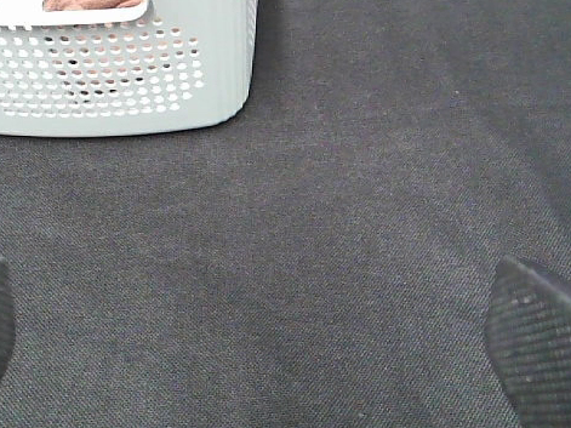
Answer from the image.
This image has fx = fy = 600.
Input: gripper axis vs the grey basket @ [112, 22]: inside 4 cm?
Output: nope
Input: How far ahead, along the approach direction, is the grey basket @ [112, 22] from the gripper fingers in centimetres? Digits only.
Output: 26.4
